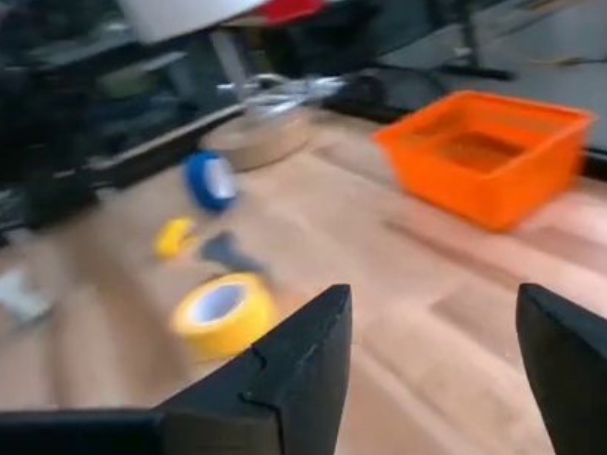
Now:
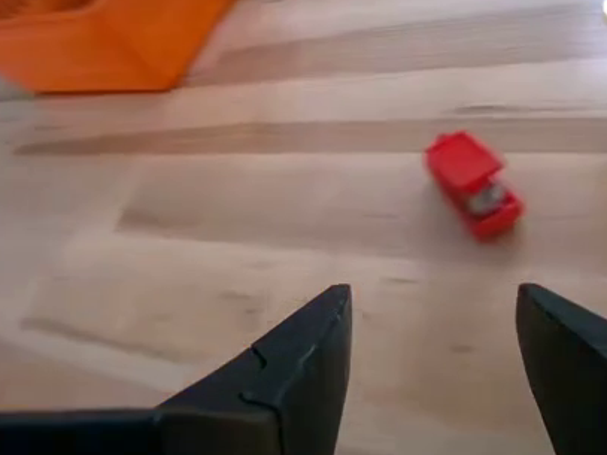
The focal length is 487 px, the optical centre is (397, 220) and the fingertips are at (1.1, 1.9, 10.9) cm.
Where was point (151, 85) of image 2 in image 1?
[486, 222]
